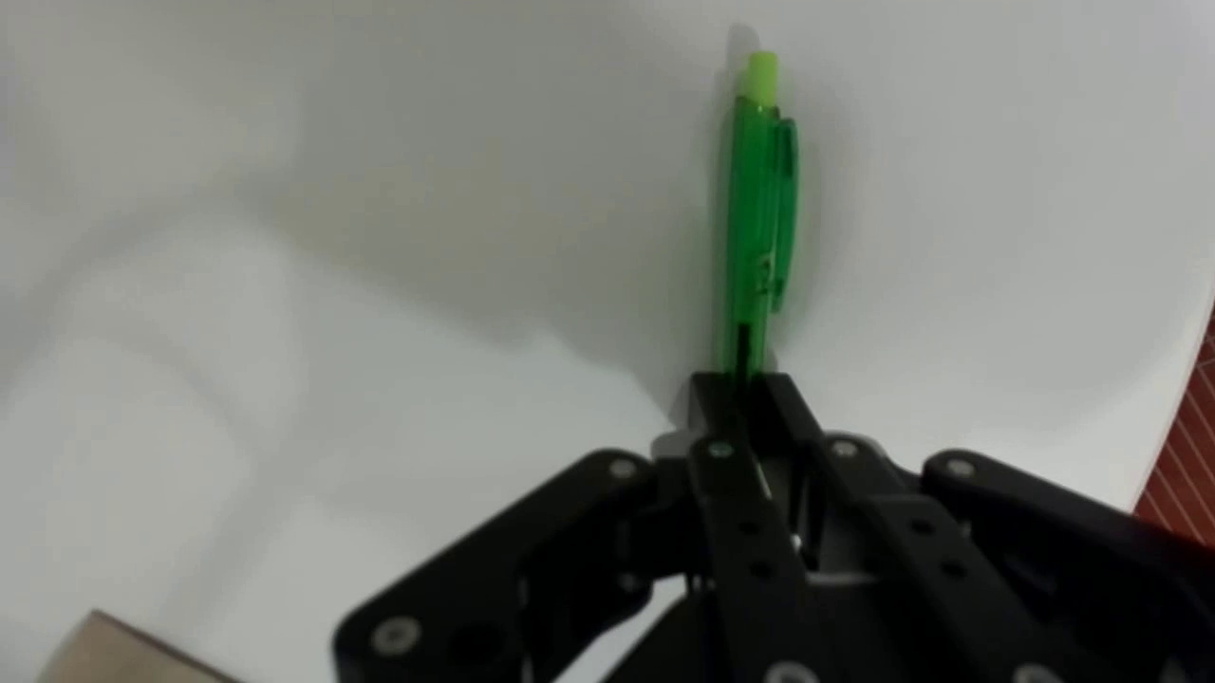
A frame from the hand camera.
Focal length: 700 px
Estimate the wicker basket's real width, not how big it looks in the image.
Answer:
I'd need a view that shows the wicker basket, and this one doesn't.
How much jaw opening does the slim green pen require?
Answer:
0.015 meters.
